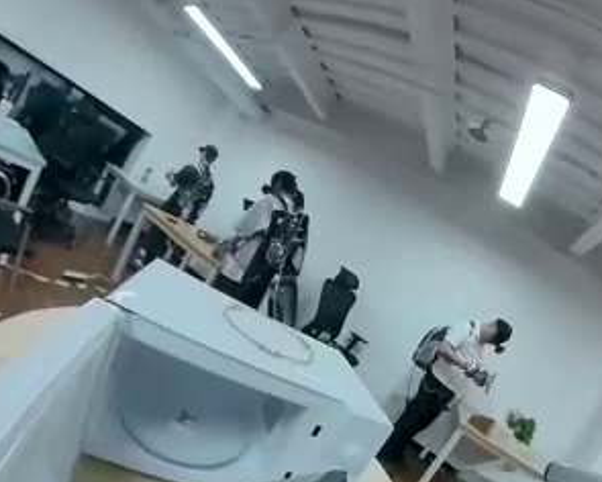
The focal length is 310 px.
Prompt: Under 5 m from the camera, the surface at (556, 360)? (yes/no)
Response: Yes

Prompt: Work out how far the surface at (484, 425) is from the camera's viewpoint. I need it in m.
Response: 1.73 m

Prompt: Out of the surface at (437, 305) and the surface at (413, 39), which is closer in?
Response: The surface at (413, 39)

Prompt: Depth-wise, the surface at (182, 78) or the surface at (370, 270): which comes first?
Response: The surface at (370, 270)

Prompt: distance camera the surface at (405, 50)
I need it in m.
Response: 2.48 m

